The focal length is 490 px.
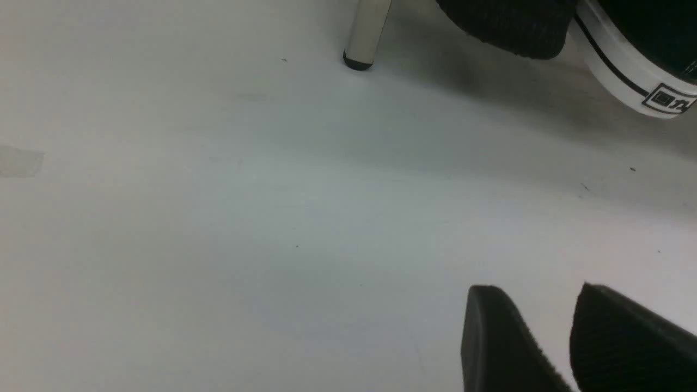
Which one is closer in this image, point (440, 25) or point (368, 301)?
point (368, 301)

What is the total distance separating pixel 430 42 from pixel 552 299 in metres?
0.24

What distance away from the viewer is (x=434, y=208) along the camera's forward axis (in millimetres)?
289

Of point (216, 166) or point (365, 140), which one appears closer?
point (216, 166)

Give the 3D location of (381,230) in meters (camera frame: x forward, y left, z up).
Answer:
(0.265, -0.016, -0.015)

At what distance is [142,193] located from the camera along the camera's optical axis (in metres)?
0.24

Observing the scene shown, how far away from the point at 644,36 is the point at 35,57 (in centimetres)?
33.8

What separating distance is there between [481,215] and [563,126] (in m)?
0.15

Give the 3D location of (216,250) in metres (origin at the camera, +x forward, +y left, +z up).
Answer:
(0.229, 0.062, -0.023)

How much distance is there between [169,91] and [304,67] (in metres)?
0.10

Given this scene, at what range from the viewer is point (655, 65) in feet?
0.89

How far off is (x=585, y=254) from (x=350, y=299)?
0.16 m

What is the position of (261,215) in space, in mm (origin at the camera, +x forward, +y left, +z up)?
(249, 45, -7)

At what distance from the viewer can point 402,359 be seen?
0.722ft

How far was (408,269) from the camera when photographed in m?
0.25

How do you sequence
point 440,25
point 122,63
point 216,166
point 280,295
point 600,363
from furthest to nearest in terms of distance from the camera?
1. point 440,25
2. point 122,63
3. point 216,166
4. point 280,295
5. point 600,363

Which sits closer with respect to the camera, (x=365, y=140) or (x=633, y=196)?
(x=365, y=140)

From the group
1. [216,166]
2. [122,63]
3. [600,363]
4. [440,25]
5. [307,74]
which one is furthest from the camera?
[440,25]

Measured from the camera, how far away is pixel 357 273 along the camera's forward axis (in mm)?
243

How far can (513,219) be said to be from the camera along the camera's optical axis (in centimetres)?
30.2

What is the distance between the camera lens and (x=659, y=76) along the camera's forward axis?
272mm

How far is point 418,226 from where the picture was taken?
0.903ft

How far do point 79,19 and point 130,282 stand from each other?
0.19 meters
